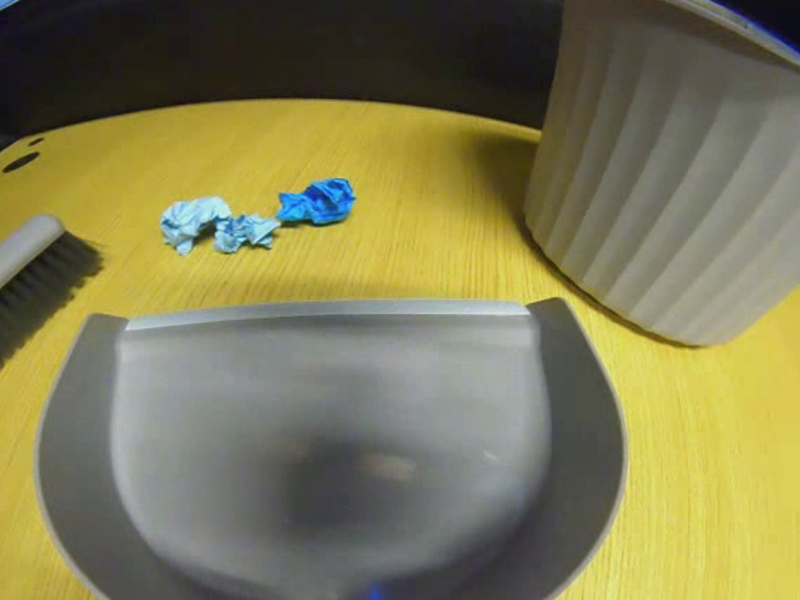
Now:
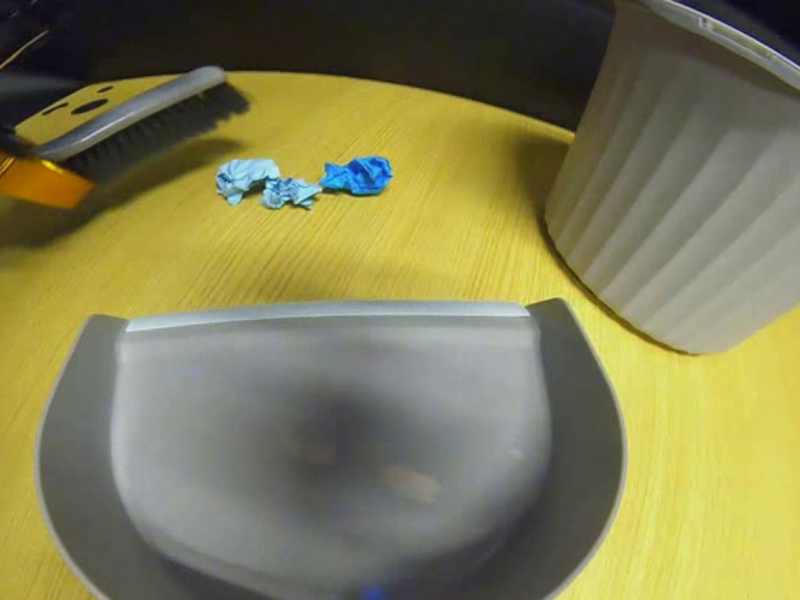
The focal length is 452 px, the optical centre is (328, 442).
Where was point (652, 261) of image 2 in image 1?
[658, 254]
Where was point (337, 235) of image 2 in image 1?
[308, 269]
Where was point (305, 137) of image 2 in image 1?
[250, 169]
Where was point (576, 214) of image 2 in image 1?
[565, 214]
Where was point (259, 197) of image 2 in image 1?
[212, 241]
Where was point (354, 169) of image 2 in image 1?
[312, 195]
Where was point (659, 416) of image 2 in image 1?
[689, 423]
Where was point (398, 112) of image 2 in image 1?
[345, 129]
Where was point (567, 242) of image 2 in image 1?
[557, 247]
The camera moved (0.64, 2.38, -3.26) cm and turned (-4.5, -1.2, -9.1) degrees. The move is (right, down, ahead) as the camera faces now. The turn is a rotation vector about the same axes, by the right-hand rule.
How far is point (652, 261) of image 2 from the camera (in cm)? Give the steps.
Match in image 1: (658, 254)
Lens distortion: too large to triangulate
Depth: about 19.5 cm
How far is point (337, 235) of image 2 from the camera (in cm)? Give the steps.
Match in image 1: (308, 269)
Lens distortion: too large to triangulate
Depth: about 27.7 cm
